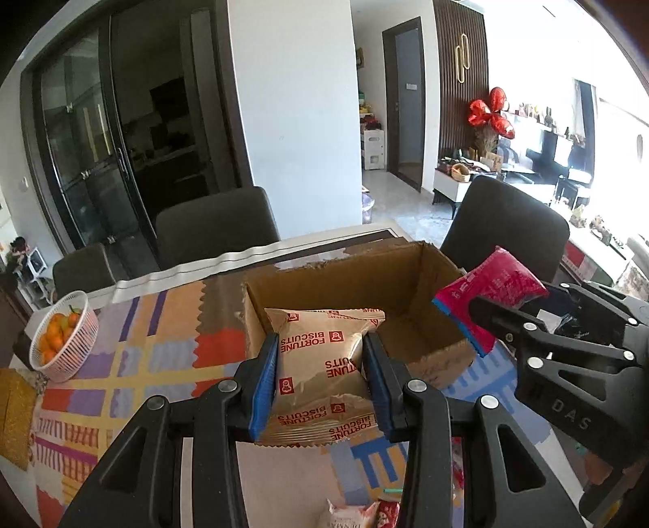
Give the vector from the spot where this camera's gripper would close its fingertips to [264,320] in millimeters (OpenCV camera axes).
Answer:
(-71, 20, 173)

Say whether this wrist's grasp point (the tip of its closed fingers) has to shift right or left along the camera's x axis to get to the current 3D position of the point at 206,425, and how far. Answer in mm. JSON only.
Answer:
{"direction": "left", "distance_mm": 32}

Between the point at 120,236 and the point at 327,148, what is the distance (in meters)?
1.470

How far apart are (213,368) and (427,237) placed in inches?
76.65

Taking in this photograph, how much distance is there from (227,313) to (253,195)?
373 millimetres

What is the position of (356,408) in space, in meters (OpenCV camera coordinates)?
(0.015, 0.058, 0.097)

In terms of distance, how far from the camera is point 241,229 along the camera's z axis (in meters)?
0.676

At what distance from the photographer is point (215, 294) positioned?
484 millimetres

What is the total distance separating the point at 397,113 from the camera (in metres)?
2.760

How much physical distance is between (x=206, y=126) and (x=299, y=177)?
0.642 meters

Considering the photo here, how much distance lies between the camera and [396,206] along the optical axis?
2.396 meters

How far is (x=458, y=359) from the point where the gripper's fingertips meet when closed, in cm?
15.8

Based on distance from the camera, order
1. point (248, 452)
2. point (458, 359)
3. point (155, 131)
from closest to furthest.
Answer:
1. point (458, 359)
2. point (248, 452)
3. point (155, 131)

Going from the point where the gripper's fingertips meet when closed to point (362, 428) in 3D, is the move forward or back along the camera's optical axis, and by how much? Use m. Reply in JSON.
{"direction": "back", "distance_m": 0.031}

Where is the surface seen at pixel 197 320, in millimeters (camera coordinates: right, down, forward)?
(-237, 85, 430)

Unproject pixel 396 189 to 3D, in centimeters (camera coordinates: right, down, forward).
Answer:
(89.4, -103.3, 275.1)

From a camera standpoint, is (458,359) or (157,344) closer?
(458,359)

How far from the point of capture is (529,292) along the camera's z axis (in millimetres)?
119

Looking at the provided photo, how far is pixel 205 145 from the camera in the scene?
1.232 meters

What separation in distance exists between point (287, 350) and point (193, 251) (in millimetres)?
666

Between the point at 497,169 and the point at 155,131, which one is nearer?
the point at 497,169

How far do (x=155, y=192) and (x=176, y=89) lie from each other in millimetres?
1429

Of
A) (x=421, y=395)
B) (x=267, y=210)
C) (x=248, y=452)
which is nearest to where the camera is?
(x=421, y=395)

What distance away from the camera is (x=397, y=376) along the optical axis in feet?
0.272

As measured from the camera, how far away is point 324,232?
634mm

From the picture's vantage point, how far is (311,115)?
1.056 m
